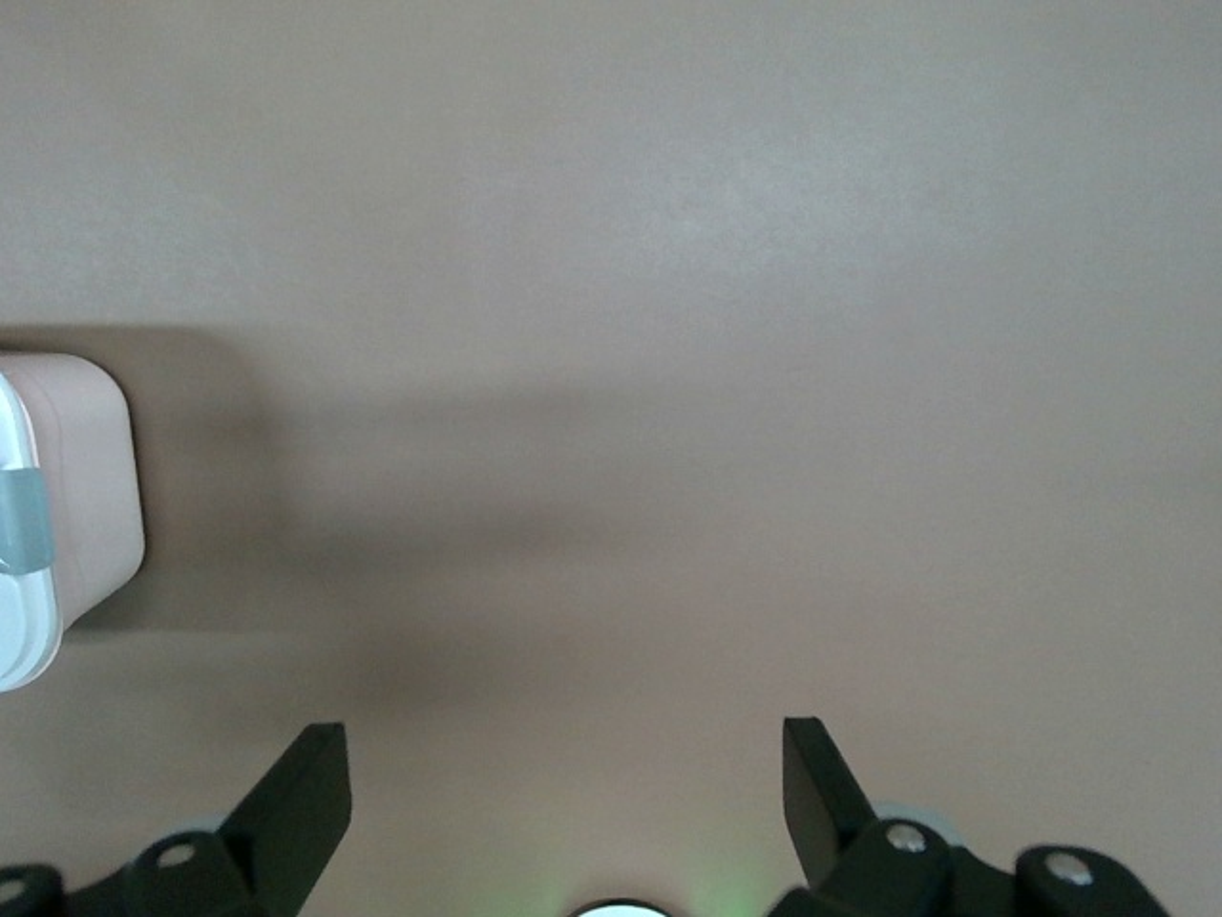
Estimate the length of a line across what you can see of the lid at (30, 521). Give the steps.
Physical size ≈ 17.3 cm
Edge pixels: (30, 423), (30, 681)
Apparent size = 681 − 423 = 258 px
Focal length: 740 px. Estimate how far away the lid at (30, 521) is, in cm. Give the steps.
Distance from the camera = focal length × physical size ÷ apparent size = 740 × 17.3 ÷ 258 = 49.6 cm
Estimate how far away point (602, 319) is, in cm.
56.7
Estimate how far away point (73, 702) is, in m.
0.658
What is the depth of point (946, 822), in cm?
65.3
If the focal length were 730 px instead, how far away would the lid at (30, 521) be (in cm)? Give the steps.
Distance from the camera = focal length × physical size ÷ apparent size = 730 × 17.3 ÷ 258 = 48.9 cm
